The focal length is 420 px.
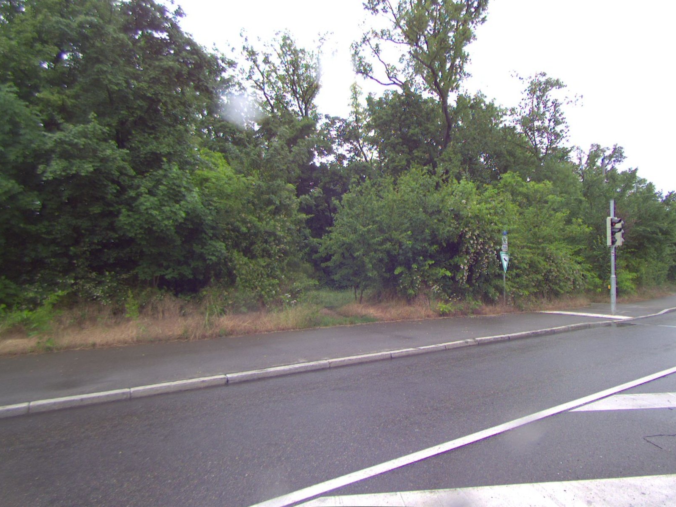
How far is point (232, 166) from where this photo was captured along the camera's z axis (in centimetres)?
1241

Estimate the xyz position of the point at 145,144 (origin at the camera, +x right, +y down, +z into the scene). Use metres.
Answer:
(-4.79, -2.61, 10.78)

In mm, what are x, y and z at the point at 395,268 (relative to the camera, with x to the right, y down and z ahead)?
(1841, 447, 13123)

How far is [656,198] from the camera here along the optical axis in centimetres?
2049

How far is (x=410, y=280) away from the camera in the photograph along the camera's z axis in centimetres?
1372

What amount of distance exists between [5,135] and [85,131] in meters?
1.61

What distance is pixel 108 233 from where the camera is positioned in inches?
410

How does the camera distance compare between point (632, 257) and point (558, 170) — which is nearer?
point (632, 257)

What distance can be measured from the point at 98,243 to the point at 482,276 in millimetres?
12249

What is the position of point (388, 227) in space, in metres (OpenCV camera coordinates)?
(1.67, -0.82, 13.48)

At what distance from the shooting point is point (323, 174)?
27.0 meters

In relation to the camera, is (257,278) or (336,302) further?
(336,302)

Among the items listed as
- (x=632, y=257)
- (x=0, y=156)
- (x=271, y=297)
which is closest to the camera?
(x=0, y=156)

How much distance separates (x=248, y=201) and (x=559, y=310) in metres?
10.8

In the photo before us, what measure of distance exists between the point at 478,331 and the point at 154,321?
7.45 metres

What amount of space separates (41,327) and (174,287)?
16.2 feet

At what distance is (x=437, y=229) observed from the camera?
13006 mm

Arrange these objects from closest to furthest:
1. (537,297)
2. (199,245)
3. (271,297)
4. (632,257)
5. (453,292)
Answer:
(199,245), (271,297), (453,292), (537,297), (632,257)

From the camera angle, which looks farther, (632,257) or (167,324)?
(632,257)

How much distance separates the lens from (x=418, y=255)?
13.4 m

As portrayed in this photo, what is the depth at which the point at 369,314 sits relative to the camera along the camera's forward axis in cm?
1237

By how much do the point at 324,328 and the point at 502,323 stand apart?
181 inches

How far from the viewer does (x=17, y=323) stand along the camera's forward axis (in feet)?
31.2
